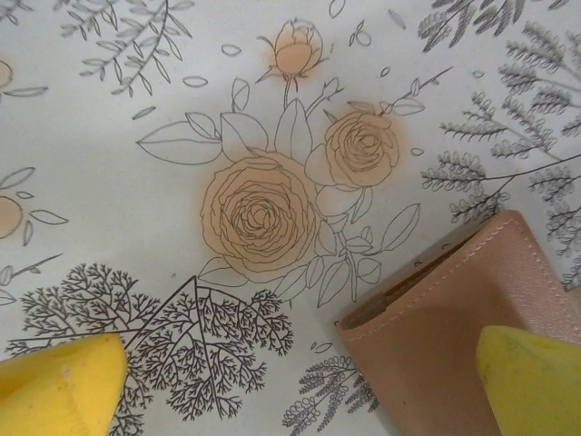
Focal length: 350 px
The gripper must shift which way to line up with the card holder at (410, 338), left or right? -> right
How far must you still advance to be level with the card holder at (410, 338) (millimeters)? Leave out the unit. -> 14
